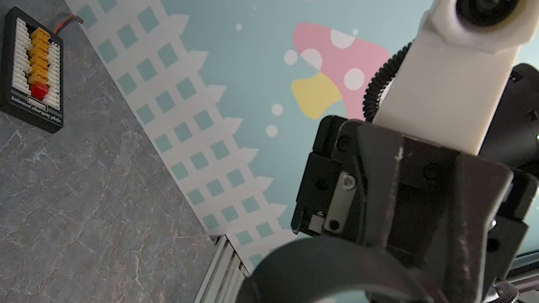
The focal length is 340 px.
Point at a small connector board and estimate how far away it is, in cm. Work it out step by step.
Pixel: (29, 89)
Endpoints: (1, 67), (61, 71)
Span in pixels = sqrt((61 - 1)**2 + (71 - 67)**2) = 60 px
Real span ~ 7.0 cm
Distance from the camera = focal length * real span / span in pixels = 340 * 7.0 / 60 = 39.7 cm
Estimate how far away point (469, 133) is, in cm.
15.8
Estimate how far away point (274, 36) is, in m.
0.561
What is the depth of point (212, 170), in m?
0.677
